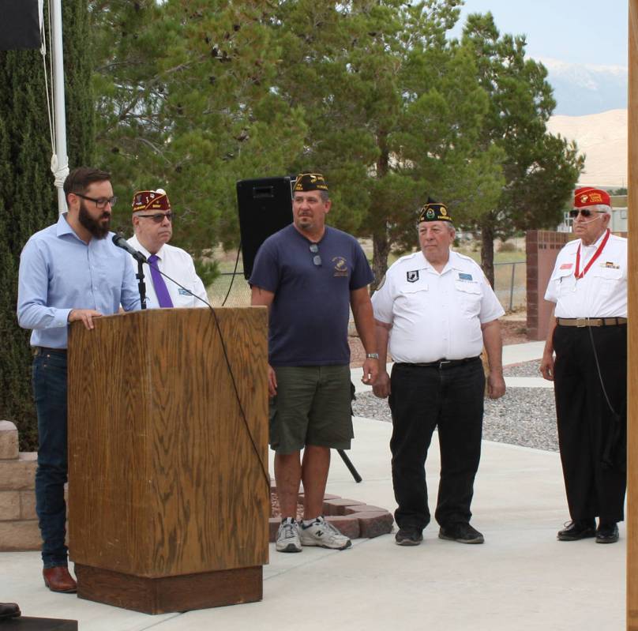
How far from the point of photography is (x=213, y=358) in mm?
8444

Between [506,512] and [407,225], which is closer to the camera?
[506,512]

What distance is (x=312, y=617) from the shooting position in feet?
27.2

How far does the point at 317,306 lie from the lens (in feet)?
34.7

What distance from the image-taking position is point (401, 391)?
1107 cm

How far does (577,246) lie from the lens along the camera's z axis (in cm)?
1122

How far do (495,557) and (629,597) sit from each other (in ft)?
17.2

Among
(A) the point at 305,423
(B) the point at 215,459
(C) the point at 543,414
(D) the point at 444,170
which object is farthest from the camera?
(D) the point at 444,170

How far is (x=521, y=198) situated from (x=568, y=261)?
4015 cm

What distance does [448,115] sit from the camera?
42674 millimetres

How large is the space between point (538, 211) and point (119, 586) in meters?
43.2

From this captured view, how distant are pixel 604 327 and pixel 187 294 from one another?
2.48 meters

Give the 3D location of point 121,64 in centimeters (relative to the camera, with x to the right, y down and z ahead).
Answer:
(-266, -337, 2636)

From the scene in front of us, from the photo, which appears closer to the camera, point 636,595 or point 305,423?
point 636,595

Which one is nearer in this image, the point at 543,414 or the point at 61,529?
the point at 61,529

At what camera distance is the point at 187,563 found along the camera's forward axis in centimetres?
834

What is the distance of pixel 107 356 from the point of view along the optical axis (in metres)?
8.48

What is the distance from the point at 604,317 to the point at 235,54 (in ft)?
55.3

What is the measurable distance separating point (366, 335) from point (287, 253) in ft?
2.75

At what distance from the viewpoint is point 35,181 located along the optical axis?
11565mm

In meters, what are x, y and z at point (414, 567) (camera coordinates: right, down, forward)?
(0.48, 1.27, 9.90)

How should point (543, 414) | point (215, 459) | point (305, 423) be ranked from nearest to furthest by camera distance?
1. point (215, 459)
2. point (305, 423)
3. point (543, 414)

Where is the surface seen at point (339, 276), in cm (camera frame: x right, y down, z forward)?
(11, -21, 1072)
